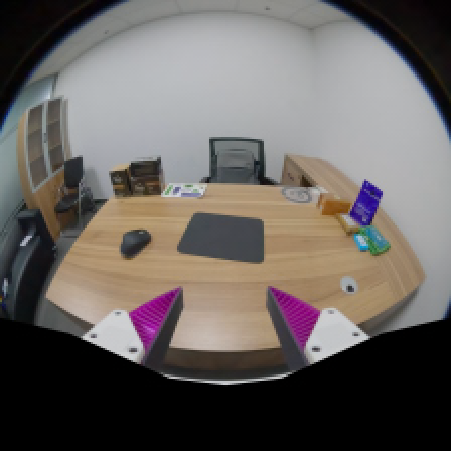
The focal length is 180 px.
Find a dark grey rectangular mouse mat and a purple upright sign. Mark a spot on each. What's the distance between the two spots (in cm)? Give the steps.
Dark grey rectangular mouse mat: at (222, 236), depth ~ 55.9 cm
Purple upright sign: at (365, 202), depth ~ 60.8 cm
Difference in the image plane ~ 66.3 cm
Depth difference = 60.8 - 55.9 = 4.9 cm
Distance = sqrt(difference in the image plane**2 + depth difference**2) = sqrt(66.3**2 + 4.9**2) = 66.5 cm
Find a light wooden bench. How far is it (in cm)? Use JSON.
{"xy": [121, 286], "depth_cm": 38.2}
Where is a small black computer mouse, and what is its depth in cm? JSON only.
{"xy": [135, 242], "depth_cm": 46.9}
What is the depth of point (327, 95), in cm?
119.5
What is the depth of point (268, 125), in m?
1.628
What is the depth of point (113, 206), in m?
0.686
